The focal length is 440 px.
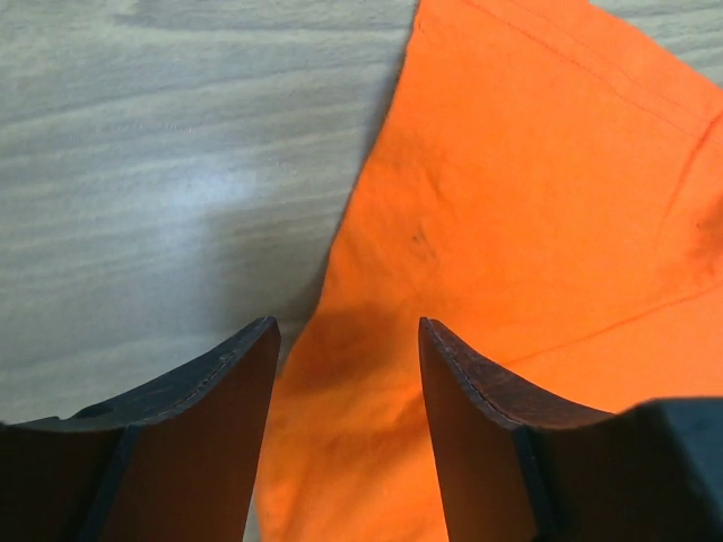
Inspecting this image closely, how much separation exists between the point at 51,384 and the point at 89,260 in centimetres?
5.0

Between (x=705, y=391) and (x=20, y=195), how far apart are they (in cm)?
30.0

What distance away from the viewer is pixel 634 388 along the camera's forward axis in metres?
0.205

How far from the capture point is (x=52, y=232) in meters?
0.149

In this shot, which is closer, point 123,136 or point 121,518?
point 121,518

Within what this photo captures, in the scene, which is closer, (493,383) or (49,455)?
(49,455)

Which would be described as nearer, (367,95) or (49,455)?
(49,455)

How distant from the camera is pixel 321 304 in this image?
6.62 inches

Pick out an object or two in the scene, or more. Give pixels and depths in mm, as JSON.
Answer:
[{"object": "orange t-shirt", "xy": [542, 203], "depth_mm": 176}]

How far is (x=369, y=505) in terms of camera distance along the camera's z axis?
0.189 m

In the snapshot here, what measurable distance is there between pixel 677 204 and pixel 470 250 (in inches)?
3.76

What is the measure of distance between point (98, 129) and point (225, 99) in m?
0.042

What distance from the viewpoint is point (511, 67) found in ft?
0.534

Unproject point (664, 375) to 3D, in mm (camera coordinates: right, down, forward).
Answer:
(142, 46, 207)

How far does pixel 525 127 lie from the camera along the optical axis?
0.554ft

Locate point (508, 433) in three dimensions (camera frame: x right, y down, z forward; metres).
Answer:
(0.020, 0.021, 0.061)

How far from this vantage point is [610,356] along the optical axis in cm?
19.8

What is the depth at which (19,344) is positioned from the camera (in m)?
0.155
